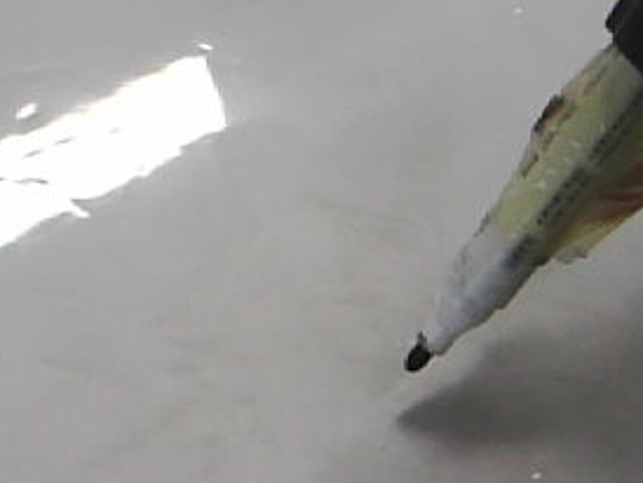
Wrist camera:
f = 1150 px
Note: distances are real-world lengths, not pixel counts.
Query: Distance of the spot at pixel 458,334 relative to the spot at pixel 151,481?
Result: Around 78 mm.
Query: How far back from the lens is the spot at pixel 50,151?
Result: Around 272 mm.
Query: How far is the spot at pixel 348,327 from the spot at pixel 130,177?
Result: Around 63 mm.
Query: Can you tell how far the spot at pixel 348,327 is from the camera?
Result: Around 275 mm.
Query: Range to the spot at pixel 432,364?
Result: Around 278 mm.
